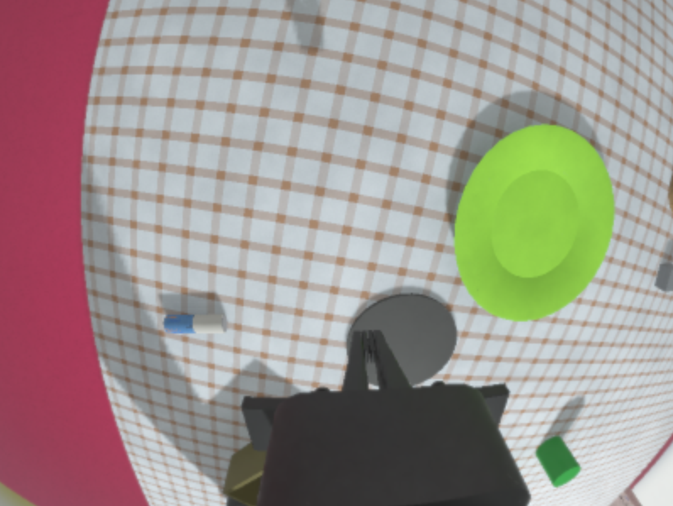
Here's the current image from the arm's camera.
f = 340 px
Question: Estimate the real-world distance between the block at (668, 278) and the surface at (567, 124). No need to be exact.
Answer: roughly 217 mm

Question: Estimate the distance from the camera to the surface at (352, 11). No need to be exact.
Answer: roughly 178 mm

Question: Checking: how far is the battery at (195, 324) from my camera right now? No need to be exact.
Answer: roughly 232 mm

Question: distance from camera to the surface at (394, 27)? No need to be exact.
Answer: roughly 182 mm

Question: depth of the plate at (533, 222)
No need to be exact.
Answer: roughly 222 mm

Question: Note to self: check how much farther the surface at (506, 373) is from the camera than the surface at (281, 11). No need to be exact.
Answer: roughly 96 mm

